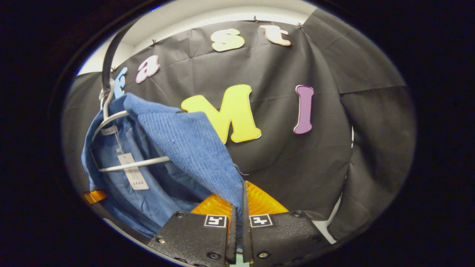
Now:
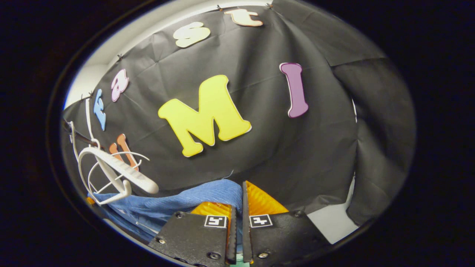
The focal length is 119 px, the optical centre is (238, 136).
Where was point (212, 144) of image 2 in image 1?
[223, 142]
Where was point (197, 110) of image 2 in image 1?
[218, 110]
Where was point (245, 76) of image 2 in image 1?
[266, 90]
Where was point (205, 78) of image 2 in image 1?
[232, 84]
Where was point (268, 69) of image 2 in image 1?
[286, 88]
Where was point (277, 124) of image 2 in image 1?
[283, 137]
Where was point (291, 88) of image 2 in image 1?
[301, 108]
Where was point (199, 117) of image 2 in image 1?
[218, 116]
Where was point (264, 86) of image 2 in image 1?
[279, 102]
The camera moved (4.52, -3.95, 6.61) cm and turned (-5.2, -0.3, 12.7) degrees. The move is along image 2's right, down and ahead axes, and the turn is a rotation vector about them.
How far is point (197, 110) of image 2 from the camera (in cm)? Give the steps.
Match in image 1: (218, 110)
Lens distortion: too large to triangulate
Depth by eye ≈ 44.9 cm
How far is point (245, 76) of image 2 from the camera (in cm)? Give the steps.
Match in image 1: (266, 90)
Lens distortion: too large to triangulate
Depth by eye ≈ 43.5 cm
